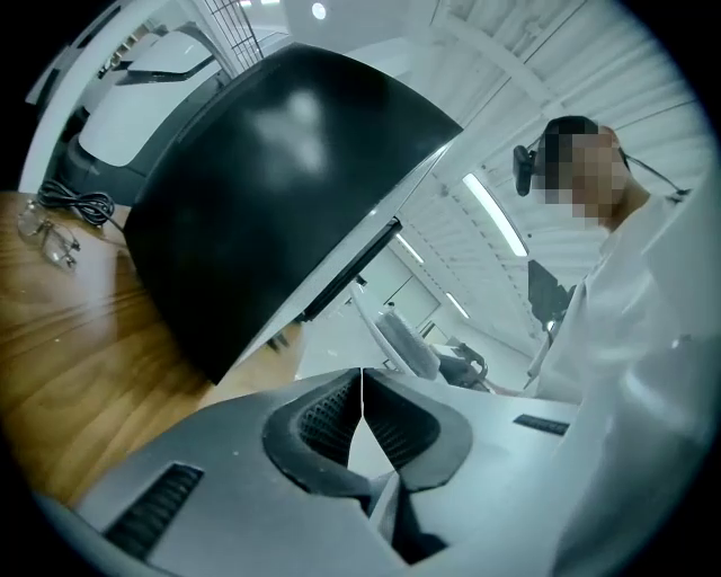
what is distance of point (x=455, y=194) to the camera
Roughly 2.54 metres.
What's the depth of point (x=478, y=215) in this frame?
Roughly 2.52 metres.
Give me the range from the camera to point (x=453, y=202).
Roughly 2.73 metres.
